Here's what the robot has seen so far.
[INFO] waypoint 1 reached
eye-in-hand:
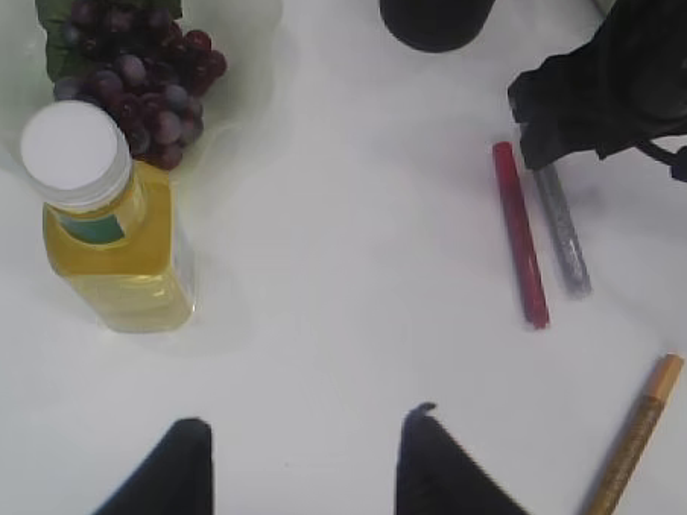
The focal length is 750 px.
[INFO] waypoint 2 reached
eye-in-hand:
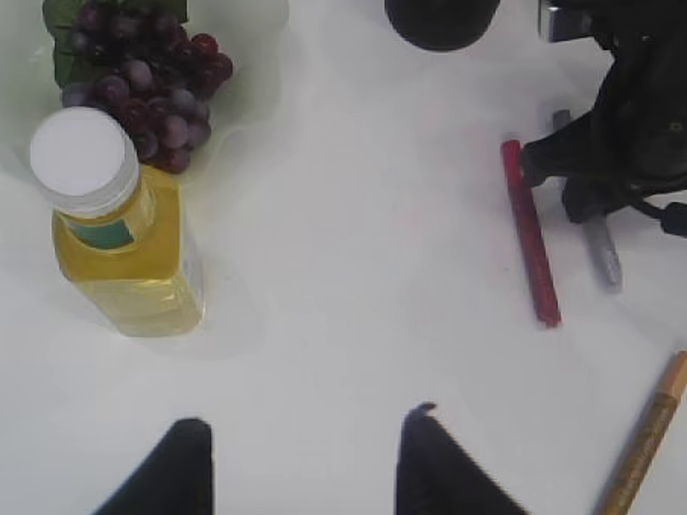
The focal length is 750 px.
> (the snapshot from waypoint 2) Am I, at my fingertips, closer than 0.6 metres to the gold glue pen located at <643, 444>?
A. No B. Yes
B
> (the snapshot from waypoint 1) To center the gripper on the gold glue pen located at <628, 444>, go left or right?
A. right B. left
A
